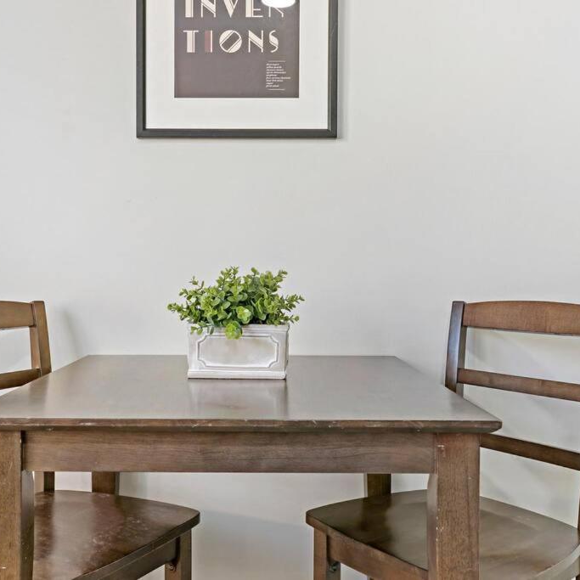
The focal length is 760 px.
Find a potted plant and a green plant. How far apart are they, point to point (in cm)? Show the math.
Potted plant: at (239, 324), depth ≈ 124.7 cm
Green plant: at (237, 301), depth ≈ 125.4 cm
Offset in the image plane ≈ 3.7 cm
Depth offset = 125.4 − 124.7 = 0.7 cm
Total distance = √(offset in the image plane² + depth offset²) = √(3.7² + 0.7²) = 3.8 cm
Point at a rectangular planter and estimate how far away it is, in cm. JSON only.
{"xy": [239, 354], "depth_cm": 127.2}
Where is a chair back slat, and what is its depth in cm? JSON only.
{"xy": [537, 318], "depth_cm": 141.2}
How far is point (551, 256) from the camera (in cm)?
160.6
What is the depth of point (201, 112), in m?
1.617
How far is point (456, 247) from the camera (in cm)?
161.8
